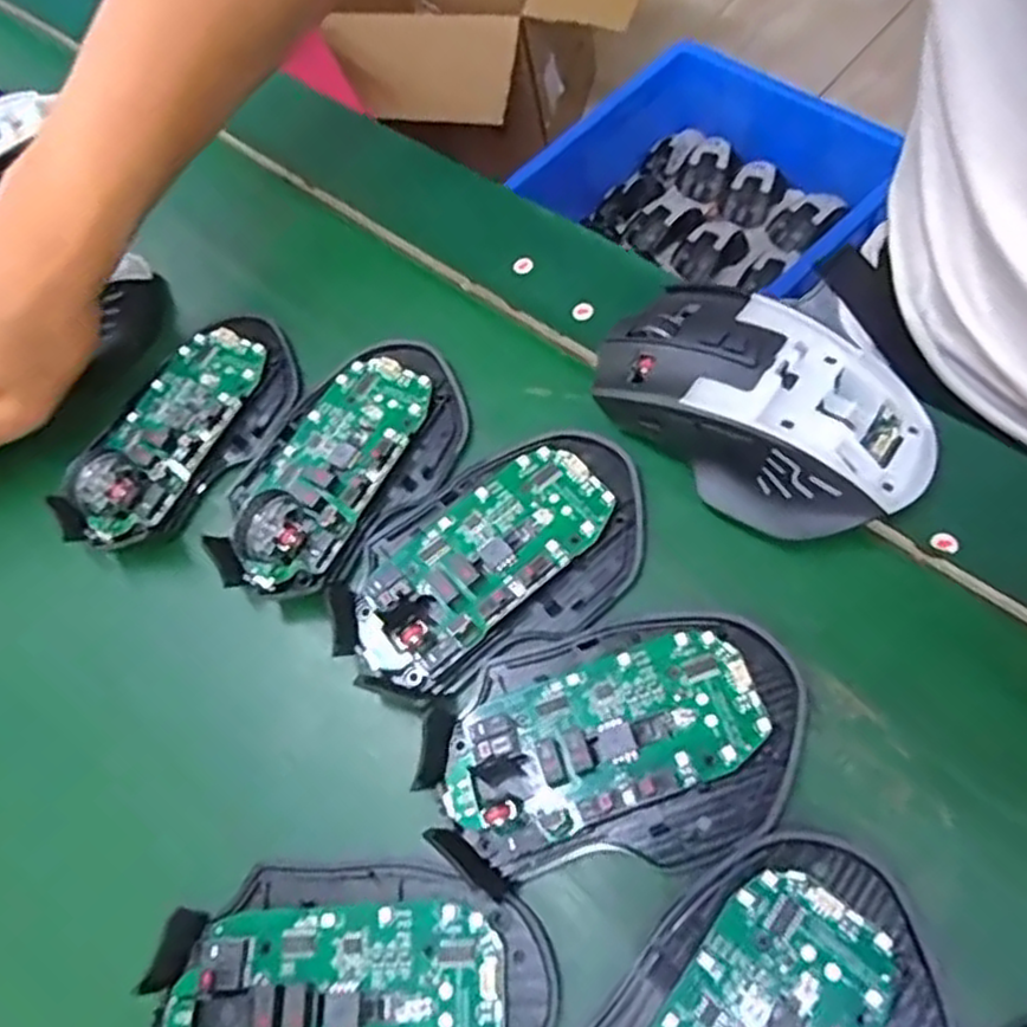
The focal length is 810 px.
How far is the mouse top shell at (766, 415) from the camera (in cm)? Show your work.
Edge pixels: (655, 298), (900, 513)
Physical size: about 11.1 cm
Apparent size = sqrt((900 - 655)^2 + (513 - 298)^2) = 326 px
Distance from the camera = focal length * physical size / apparent size = 810 * 11.1 / 326 = 27.6 cm
